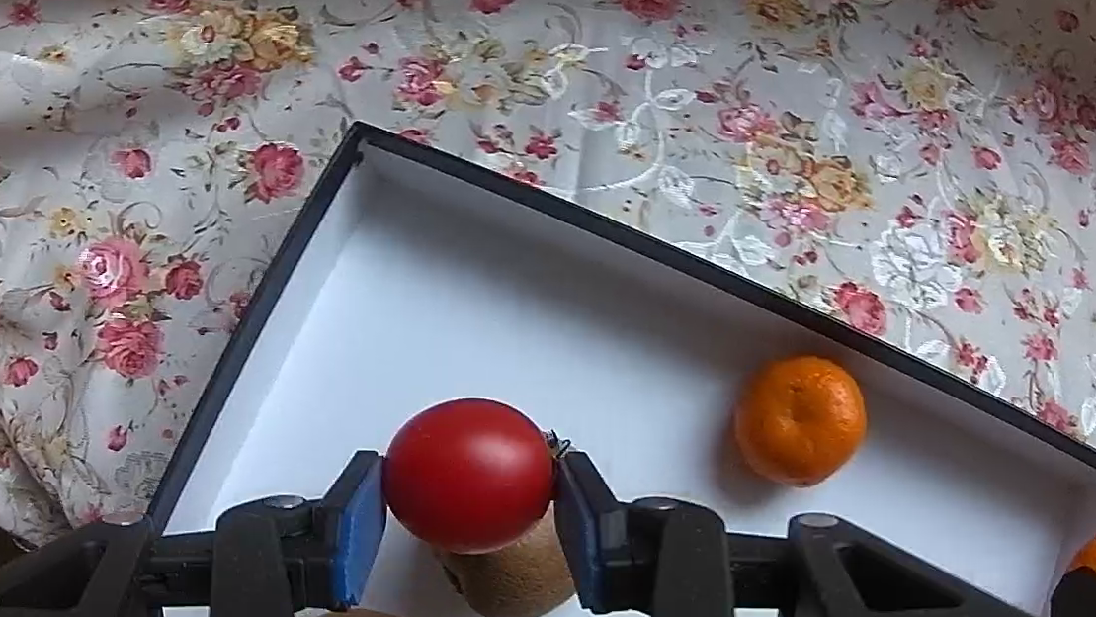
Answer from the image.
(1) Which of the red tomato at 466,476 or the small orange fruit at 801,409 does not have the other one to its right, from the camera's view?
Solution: the small orange fruit
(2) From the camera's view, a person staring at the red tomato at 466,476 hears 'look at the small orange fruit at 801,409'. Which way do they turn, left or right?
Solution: right
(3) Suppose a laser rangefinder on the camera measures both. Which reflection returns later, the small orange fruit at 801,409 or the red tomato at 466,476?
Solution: the small orange fruit
